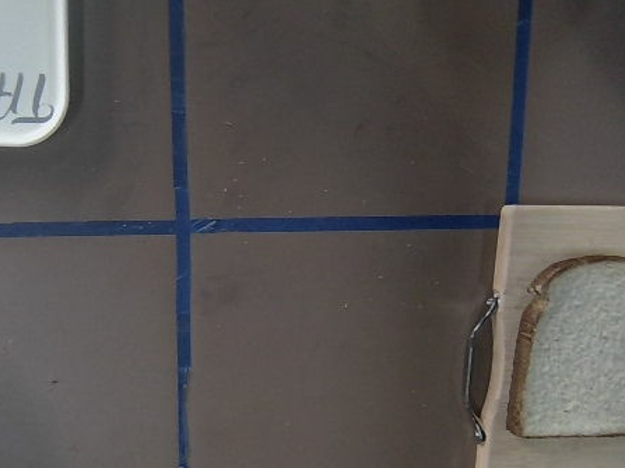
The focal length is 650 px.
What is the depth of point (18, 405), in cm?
46.7
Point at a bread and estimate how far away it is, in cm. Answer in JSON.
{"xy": [592, 326], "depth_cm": 46.6}
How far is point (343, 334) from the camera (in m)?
0.47
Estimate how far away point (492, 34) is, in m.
0.44
